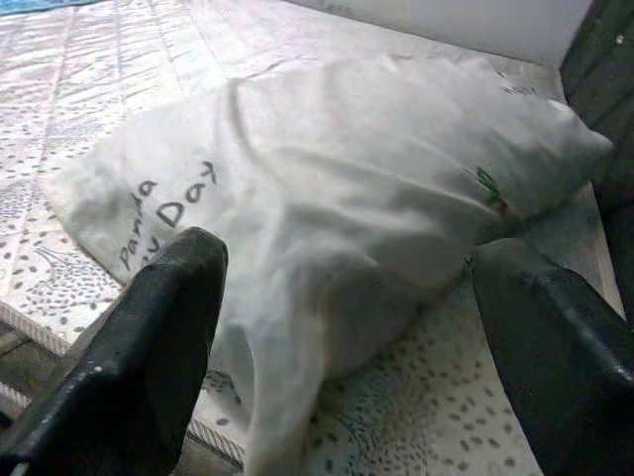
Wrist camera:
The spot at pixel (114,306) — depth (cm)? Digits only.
7
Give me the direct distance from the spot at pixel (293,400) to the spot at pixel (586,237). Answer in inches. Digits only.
20
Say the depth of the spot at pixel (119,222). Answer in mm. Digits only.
354
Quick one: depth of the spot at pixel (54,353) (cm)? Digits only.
32
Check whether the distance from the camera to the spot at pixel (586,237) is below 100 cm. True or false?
true
